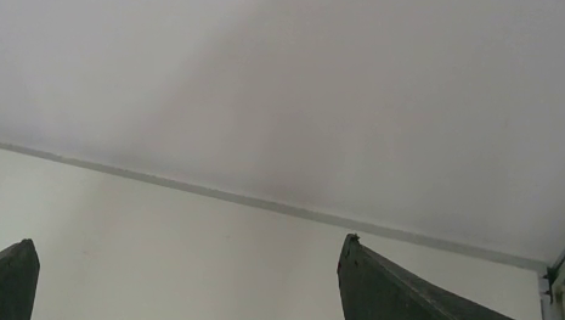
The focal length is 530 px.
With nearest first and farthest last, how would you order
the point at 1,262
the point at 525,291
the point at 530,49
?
1. the point at 1,262
2. the point at 530,49
3. the point at 525,291

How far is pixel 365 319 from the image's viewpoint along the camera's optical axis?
0.422 ft

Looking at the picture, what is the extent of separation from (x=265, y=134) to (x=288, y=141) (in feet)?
0.120

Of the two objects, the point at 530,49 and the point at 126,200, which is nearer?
the point at 530,49

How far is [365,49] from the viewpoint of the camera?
695 mm

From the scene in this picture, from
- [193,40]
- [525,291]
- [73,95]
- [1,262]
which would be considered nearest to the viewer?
[1,262]

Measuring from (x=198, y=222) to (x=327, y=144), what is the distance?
238 mm

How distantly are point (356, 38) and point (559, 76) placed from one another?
0.232 metres

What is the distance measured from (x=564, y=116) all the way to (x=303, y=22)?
1.095 ft

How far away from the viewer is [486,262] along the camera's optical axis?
822 millimetres

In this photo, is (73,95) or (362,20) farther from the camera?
(73,95)

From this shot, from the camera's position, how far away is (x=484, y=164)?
76.0cm

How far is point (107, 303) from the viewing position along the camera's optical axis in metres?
0.707

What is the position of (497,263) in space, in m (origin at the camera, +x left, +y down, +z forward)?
(-0.312, 0.155, 0.828)

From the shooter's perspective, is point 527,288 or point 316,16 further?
point 527,288

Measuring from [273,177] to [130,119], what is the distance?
0.835ft

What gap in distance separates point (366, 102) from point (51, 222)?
52.5cm

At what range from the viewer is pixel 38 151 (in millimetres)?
945

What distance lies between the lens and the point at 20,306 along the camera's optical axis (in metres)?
0.120

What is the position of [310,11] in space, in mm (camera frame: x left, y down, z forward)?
(-31, -183, 678)

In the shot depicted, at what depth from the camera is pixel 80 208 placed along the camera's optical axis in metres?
0.840

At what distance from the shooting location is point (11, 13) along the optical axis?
771 millimetres

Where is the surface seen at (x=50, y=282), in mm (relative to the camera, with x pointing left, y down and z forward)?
(343, 182, 724)
